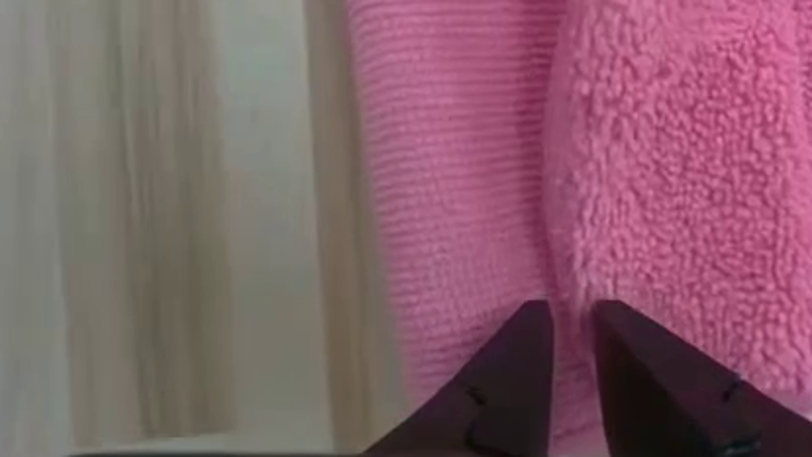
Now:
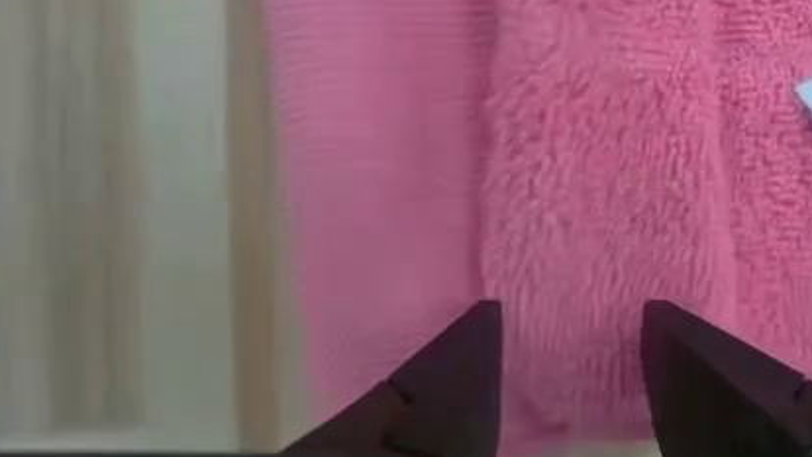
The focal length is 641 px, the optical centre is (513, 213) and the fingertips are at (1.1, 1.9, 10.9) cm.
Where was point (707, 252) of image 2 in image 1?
[789, 223]
